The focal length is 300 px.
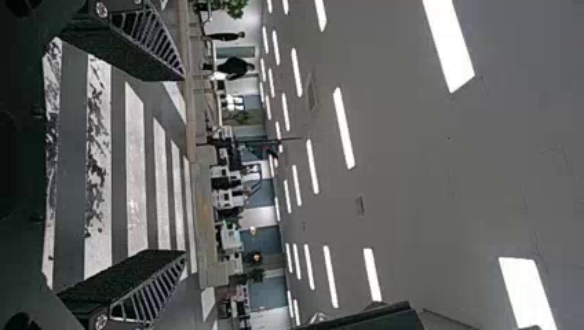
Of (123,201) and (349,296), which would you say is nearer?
(123,201)

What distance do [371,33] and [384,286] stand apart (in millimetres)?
3065

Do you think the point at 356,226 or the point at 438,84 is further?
the point at 356,226

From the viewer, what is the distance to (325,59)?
5137 mm

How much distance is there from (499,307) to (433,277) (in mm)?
723

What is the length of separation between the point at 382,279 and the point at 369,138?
5.963 ft

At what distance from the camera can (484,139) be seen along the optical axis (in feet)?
6.449

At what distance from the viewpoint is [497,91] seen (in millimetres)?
1817

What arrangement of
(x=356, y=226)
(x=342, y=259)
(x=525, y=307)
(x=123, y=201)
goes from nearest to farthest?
1. (x=525, y=307)
2. (x=123, y=201)
3. (x=356, y=226)
4. (x=342, y=259)

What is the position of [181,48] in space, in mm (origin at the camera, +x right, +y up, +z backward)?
(-2591, 2584, -6673)

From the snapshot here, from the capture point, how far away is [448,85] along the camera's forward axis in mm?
2239

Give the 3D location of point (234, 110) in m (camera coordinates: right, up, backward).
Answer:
(-2.399, 2.062, -11.607)

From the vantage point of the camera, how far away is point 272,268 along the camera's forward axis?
39.917ft

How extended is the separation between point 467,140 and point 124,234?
2956 millimetres

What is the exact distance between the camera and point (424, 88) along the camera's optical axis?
2.541 m

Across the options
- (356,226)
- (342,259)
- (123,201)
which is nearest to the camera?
(123,201)

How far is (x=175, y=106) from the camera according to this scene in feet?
18.174

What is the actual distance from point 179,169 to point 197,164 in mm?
1470

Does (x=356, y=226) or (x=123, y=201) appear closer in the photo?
(x=123, y=201)

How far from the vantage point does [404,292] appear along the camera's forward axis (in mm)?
3275

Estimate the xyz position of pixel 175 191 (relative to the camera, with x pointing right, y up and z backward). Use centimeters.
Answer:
(-194.9, -45.4, -480.4)

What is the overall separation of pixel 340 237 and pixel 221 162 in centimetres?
509.6

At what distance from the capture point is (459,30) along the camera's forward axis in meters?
2.060
